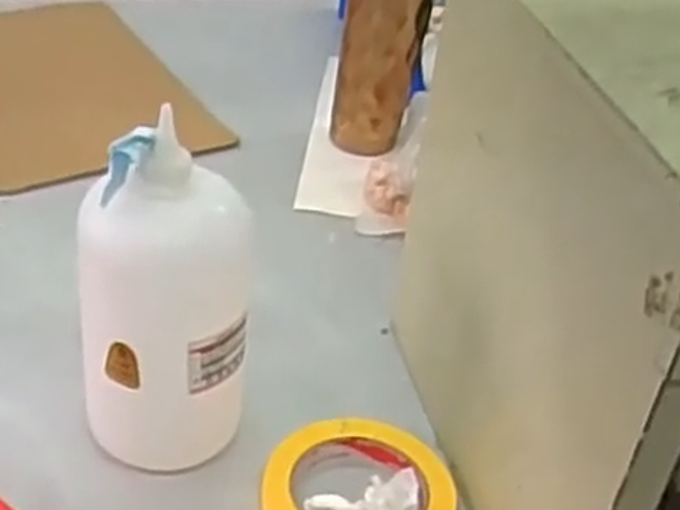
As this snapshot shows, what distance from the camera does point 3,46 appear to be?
1027 millimetres

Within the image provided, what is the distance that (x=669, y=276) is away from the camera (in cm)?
39.2

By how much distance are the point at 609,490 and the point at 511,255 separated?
0.461 feet

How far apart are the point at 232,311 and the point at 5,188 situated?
13.50 inches

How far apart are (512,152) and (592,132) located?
0.285ft

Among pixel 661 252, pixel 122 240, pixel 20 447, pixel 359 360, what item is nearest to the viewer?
pixel 661 252

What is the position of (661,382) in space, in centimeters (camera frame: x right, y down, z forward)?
(12.2, 4.9, 40.0)

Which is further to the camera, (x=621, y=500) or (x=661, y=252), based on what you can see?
(x=621, y=500)

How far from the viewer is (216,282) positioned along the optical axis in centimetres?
54.9

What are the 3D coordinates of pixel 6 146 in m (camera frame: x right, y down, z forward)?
(-0.284, -0.093, 0.872)

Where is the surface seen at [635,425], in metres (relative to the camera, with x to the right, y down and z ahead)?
(0.118, 0.068, 0.418)

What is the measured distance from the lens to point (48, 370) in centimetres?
67.2

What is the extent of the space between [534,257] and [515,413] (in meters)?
0.09

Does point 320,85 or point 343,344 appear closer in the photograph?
point 343,344

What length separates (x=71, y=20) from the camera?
107.5cm

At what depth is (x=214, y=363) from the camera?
0.56 m

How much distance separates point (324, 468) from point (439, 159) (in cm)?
20.0

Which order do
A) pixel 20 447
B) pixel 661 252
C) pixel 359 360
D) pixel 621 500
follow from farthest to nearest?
pixel 359 360
pixel 20 447
pixel 621 500
pixel 661 252

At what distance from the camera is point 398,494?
59.4 centimetres

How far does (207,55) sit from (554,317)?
2.088ft

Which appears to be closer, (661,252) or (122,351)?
(661,252)

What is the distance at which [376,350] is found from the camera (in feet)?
2.34

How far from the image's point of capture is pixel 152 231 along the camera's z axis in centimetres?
52.6
